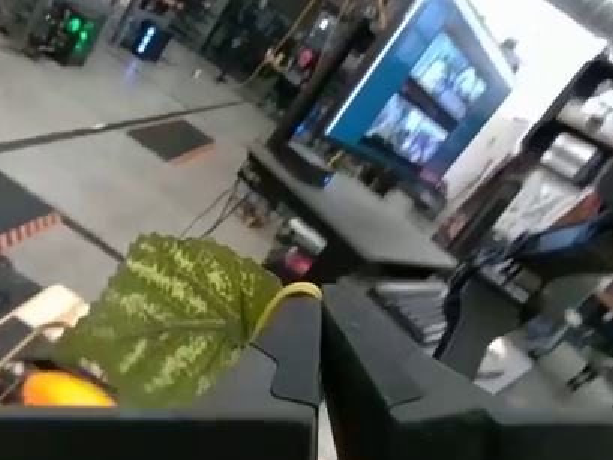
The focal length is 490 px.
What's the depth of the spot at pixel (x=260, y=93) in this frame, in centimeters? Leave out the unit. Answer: 585.3
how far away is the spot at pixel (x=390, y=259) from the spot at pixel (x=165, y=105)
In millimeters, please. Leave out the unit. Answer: 4372
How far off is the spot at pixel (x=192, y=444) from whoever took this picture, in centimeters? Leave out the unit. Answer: 3.4
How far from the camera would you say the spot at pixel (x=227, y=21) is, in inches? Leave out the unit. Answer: 218.3
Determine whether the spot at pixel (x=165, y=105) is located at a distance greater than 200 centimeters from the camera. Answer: Yes
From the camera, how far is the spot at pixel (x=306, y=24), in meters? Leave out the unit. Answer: 5.486
